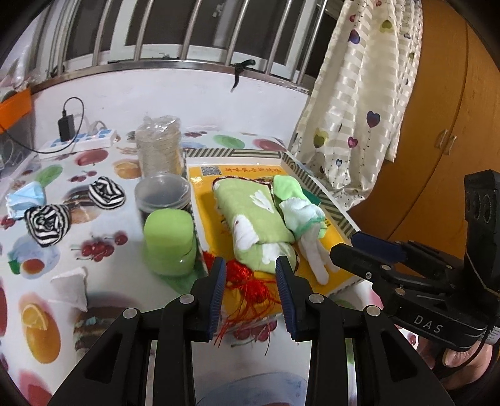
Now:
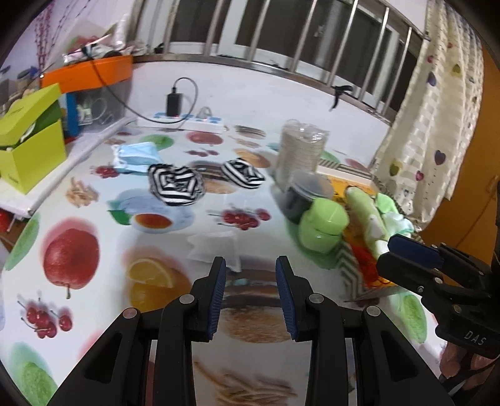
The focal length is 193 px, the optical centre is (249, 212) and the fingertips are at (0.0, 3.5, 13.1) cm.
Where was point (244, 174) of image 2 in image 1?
[105, 194]
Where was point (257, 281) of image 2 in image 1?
[105, 319]
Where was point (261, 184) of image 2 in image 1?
[121, 201]
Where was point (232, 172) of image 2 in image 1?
[93, 196]
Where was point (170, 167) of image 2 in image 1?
[37, 209]
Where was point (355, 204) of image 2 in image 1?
[222, 202]
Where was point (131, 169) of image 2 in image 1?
[19, 216]
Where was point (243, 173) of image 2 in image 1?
[104, 193]
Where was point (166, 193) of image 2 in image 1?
[39, 235]
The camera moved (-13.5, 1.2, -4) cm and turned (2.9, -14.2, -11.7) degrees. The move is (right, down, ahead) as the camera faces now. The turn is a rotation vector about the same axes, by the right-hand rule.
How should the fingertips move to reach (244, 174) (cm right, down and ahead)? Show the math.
Same point in image 1: (105, 194)
Lens distortion: too large to triangulate
Depth ≈ 30.8 cm
Right of the camera = (x - centre x) × depth / focal length = (244 - 249) × 30.8 / 193 = -0.8 cm
Down from the camera = (y - centre y) × depth / focal length = (174 - 212) × 30.8 / 193 = -6.1 cm
From the fingertips = (right, down, depth) - fingertips = (-0.8, -6.1, 30.8) - (0.0, 3.5, 13.1) = (-0.8, -9.6, 17.7) cm
Between the fingers? no
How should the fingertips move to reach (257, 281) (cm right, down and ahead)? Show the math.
Same point in image 1: (105, 319)
Lens distortion: too large to triangulate
Depth ≈ 19.6 cm
Right of the camera ≈ 0.9 cm
Down from the camera ≈ 7.4 cm
From the fingertips = (right, down, depth) - fingertips = (0.9, 7.4, 19.6) - (0.0, 3.5, 13.1) = (0.9, 3.9, 6.5) cm
Between the fingers? no
